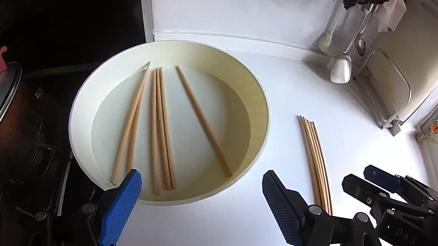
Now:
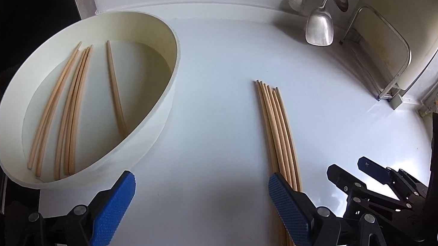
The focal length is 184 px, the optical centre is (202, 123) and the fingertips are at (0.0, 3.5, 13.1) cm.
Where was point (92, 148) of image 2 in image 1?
[191, 167]
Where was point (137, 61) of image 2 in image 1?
[214, 92]
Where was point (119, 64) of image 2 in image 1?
[197, 91]
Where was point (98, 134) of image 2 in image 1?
[195, 154]
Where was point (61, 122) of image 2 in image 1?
[151, 137]
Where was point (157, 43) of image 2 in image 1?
[231, 79]
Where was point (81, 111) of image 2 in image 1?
[170, 129]
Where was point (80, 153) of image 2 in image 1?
[178, 170]
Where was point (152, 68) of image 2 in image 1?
[229, 101]
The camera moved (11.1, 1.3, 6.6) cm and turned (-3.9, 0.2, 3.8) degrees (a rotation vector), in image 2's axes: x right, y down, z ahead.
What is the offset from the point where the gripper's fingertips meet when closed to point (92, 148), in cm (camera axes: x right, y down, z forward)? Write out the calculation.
In image 1: (191, 167)
Lens distortion: too large to triangulate
Depth by eye ~ 18.0 cm
Right of the camera ~ -12.3 cm
Down from the camera ~ 2.8 cm
Offset = (right, down, depth) - fingertips = (-12.3, 2.8, 18.0) - (0.0, 3.5, 13.1) = (-12.3, -0.7, 4.9) cm
Between the fingers? no
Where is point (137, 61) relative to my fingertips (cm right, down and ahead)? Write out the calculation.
In image 1: (214, 92)
Lens distortion: too large to triangulate
Depth by eye ~ 25.1 cm
Right of the camera ~ -9.6 cm
Down from the camera ~ -9.1 cm
Offset = (right, down, depth) - fingertips = (-9.6, -9.1, 25.1) - (0.0, 3.5, 13.1) = (-9.6, -12.6, 12.0) cm
Between the fingers? no
